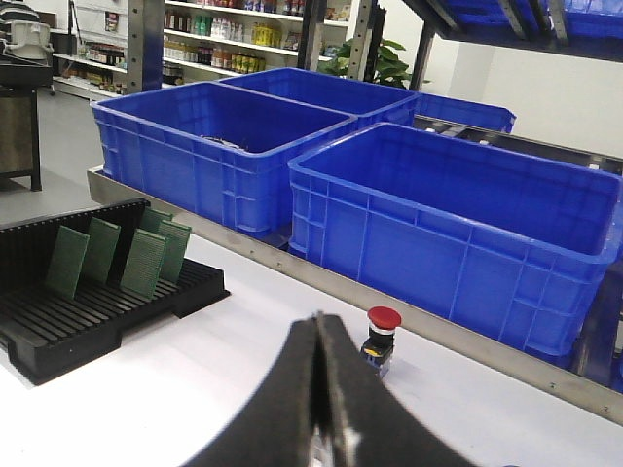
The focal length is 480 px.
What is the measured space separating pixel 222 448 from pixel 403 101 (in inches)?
43.75

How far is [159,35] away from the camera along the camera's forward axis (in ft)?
3.600

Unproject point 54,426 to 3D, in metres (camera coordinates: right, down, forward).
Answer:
(-0.224, 0.180, 0.425)

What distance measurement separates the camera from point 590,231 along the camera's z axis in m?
0.778

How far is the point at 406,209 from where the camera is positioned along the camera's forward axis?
61.2 centimetres

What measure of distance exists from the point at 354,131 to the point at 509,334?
1.635 ft

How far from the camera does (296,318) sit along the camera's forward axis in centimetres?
64.8

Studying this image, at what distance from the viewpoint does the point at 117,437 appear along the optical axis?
1.393ft

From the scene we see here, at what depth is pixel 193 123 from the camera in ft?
3.746

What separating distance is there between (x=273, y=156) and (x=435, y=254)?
0.295 meters

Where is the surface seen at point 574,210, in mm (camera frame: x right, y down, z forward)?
(431, -19, 782)

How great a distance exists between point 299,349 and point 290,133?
99.8cm

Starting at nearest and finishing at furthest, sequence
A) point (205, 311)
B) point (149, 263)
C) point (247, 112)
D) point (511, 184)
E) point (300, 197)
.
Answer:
point (149, 263), point (205, 311), point (300, 197), point (511, 184), point (247, 112)

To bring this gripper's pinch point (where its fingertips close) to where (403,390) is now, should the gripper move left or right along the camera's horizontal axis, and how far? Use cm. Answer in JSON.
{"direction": "right", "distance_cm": 10.3}

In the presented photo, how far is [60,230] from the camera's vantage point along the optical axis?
23.31 inches

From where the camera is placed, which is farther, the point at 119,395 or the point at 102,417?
the point at 119,395

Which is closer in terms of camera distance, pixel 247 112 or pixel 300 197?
pixel 300 197

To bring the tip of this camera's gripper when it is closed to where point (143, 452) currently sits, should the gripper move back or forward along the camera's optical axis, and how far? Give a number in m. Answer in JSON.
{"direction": "forward", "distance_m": 0.297}

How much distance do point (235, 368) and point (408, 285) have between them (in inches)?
10.25

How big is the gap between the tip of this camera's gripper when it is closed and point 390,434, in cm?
4.9

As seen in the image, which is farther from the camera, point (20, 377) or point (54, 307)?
point (54, 307)

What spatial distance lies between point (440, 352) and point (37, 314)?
47.9 cm

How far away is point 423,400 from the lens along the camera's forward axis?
0.529 metres

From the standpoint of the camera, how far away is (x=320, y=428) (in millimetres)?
95

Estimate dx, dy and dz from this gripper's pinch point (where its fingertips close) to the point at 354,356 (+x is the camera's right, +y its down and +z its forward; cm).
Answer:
(0.6, -0.6, -2.4)

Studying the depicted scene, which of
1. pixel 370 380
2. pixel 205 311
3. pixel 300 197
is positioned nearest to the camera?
pixel 370 380

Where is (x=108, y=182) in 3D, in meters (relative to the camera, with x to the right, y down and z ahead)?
(-0.401, -0.080, 0.966)
